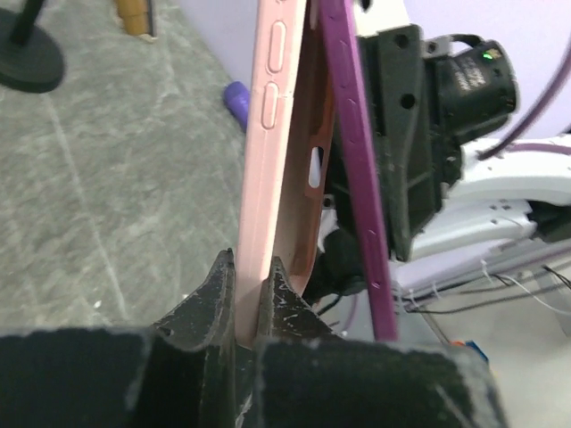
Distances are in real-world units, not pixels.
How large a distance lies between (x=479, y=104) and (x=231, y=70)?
2.063 feet

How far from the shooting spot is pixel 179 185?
533 millimetres

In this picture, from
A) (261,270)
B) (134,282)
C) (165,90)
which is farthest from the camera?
(165,90)

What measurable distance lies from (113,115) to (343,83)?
18.43 inches

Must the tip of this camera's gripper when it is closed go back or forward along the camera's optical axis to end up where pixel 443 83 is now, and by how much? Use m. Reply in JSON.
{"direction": "forward", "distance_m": 0.120}

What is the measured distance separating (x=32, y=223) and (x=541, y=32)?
748 mm

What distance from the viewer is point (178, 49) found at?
26.84 inches

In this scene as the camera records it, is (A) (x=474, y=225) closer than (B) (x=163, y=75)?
Yes

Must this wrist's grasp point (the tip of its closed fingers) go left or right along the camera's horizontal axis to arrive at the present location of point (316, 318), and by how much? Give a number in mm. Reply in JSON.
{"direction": "right", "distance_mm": 18}

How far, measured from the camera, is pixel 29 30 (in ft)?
1.36

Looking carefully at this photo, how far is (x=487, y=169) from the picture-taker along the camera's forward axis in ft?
1.21

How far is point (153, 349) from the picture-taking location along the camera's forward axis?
37 millimetres

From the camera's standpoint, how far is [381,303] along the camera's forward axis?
12.7cm

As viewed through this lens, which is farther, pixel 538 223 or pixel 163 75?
pixel 163 75

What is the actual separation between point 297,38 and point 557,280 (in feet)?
2.72

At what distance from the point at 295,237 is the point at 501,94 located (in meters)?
0.19

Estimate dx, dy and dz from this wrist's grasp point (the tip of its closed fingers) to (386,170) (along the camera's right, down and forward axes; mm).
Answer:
(55, -37, 19)

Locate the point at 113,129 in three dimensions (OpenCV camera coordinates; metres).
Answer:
(-0.223, -0.109, 0.491)

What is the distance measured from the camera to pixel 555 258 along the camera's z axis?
0.71 metres

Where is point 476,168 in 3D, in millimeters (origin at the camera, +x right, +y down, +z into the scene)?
(178, -42, 364)

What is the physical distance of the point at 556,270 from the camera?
730 mm

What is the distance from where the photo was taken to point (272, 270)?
0.393 feet

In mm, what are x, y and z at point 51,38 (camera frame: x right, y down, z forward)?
(-290, -217, 463)

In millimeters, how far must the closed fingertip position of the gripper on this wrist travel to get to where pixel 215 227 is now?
407

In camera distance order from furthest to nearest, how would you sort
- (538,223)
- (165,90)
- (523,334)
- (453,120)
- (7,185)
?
(523,334) > (165,90) > (538,223) > (7,185) > (453,120)

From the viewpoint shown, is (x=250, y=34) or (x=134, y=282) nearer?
(x=134, y=282)

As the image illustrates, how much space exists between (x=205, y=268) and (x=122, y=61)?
0.34 m
